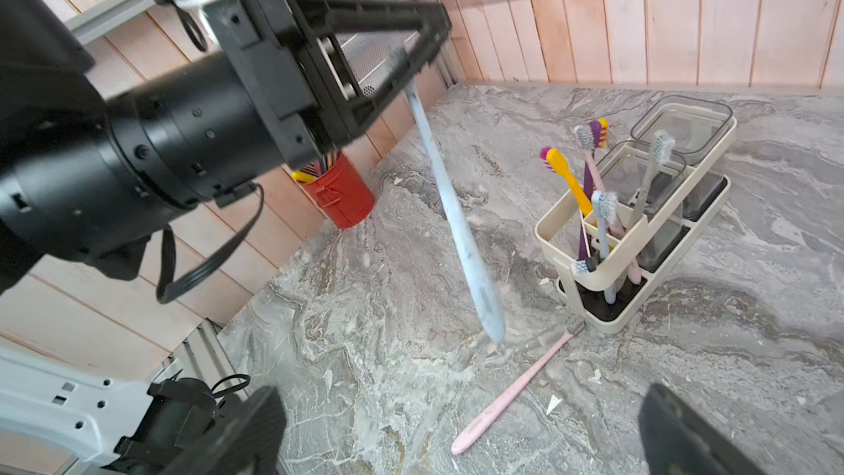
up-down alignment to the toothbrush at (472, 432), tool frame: down by 11 in
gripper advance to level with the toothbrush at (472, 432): 7 in
